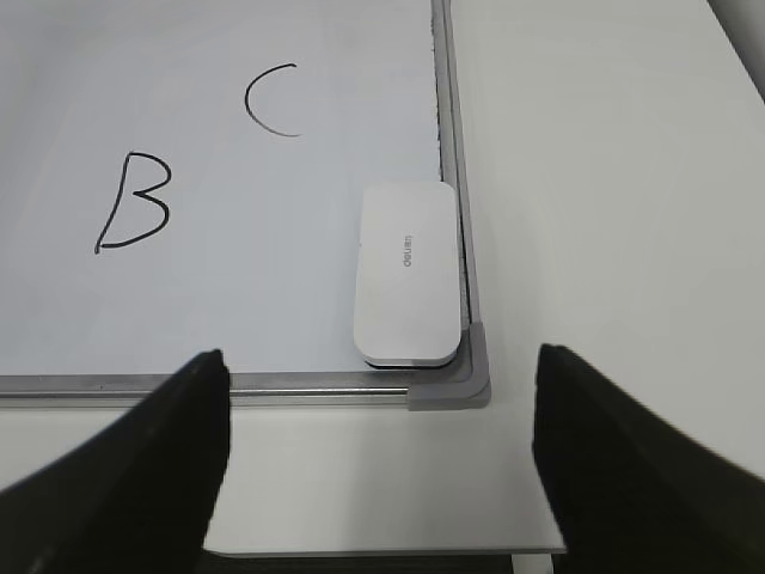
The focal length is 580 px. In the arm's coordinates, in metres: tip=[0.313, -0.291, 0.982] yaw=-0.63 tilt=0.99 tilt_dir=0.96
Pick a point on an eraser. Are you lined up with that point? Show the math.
Eraser: pixel (409, 273)
Where the gripper would land if lowered straight down: (387, 534)
Gap right in the picture ≈ 0.015 m
Gap up in the picture ≈ 0.135 m
Picture right, in the arm's axes = (cos(yaw), sin(yaw)) = (cos(-0.63), sin(-0.63)) = (0.808, -0.589)
Picture up, in the arm's axes = (-sin(yaw), cos(yaw)) = (0.589, 0.808)
Move = gap right · picture right + gap up · picture up = 0.015 · (0.808, -0.589) + 0.135 · (0.589, 0.808) = (0.092, 0.100) m
Goal = tip + move = (0.313, -0.291) + (0.092, 0.100) = (0.405, -0.191) m
Distance to move = √(0.092² + 0.100²) = 0.136 m
Lined up (within 0.02 m)? 0.136 ≥ 0.02, so no
